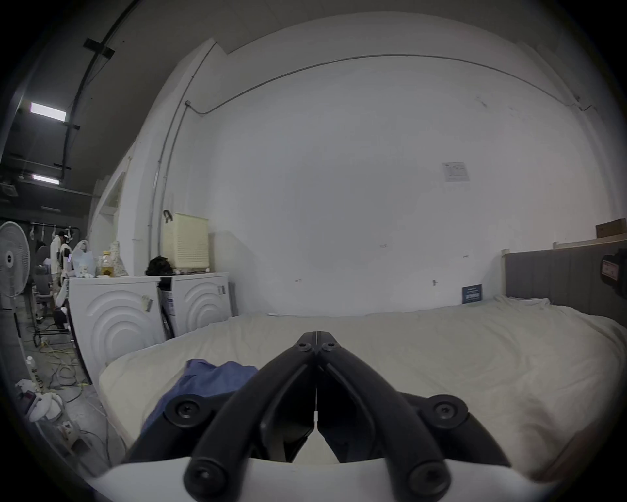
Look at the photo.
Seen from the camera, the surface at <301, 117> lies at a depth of 147 cm.
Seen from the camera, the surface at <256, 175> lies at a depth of 157 cm.
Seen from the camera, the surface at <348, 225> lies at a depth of 130 cm.
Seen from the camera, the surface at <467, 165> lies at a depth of 103 cm.
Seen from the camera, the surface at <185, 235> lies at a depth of 130 cm.
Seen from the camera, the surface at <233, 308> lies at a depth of 158 cm.
